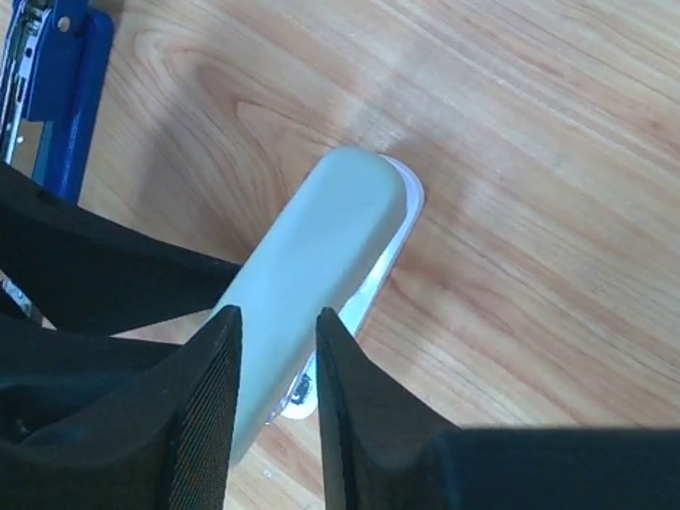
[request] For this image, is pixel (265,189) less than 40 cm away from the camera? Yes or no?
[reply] Yes.
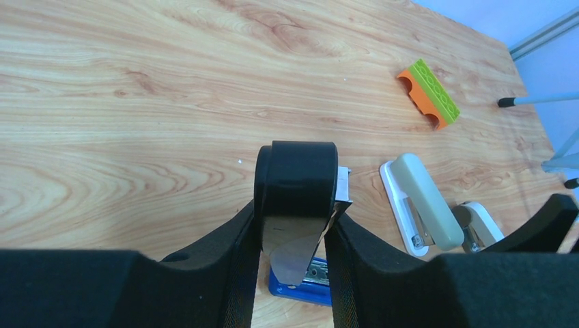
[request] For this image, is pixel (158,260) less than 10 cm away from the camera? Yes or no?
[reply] No.
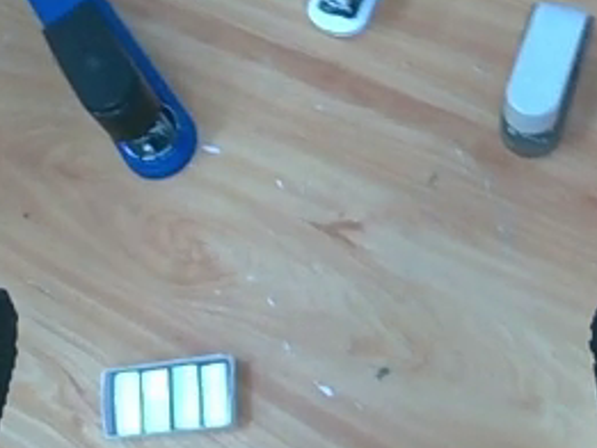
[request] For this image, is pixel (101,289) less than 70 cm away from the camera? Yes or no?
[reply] Yes.
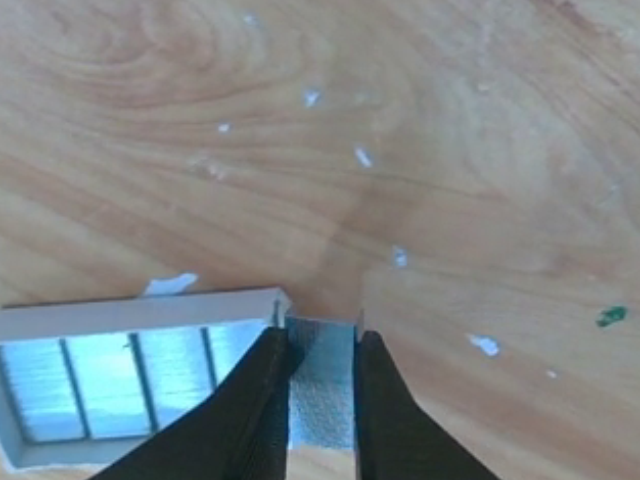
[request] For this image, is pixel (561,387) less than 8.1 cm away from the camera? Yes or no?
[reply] No.
